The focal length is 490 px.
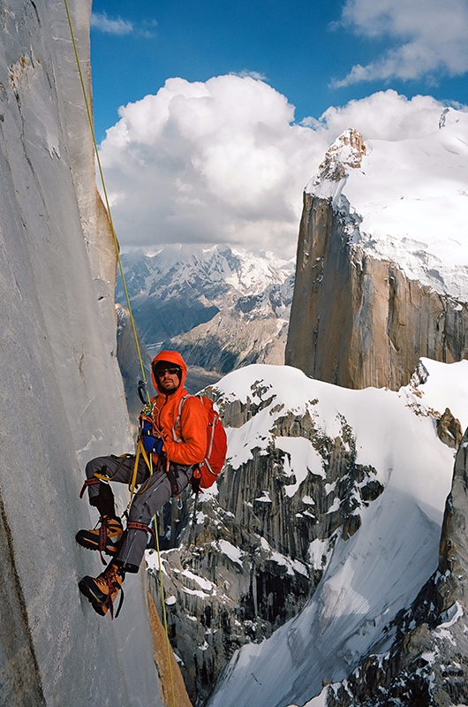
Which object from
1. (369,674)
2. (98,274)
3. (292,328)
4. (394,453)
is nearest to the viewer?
(98,274)

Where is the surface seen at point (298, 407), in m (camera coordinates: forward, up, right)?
(41.22, -4.55, 5.36)

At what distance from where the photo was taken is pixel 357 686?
2055 cm

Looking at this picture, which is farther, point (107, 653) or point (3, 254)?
point (107, 653)

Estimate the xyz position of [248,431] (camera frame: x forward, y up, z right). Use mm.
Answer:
(42062, -6680, 1245)

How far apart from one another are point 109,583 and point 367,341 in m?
39.4

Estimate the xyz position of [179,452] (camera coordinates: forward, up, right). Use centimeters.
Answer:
(508, -103, -56)

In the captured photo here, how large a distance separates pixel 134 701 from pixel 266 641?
37052 mm

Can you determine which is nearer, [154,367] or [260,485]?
[154,367]

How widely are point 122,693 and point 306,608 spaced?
3589cm

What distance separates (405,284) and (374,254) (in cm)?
376

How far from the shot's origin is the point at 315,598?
36.0m

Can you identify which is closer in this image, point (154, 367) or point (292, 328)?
point (154, 367)

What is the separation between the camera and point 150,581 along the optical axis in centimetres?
3906

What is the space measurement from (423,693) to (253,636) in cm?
2530

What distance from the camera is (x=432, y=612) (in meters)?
20.6

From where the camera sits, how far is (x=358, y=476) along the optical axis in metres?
37.6

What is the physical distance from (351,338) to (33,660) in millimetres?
40971

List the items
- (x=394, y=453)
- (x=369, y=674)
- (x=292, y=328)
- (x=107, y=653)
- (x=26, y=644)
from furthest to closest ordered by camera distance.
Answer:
(x=292, y=328)
(x=394, y=453)
(x=369, y=674)
(x=107, y=653)
(x=26, y=644)

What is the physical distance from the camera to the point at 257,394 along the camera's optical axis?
140 feet

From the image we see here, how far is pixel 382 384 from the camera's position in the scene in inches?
1646

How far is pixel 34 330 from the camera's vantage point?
12.4 feet

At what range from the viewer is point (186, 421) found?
511cm
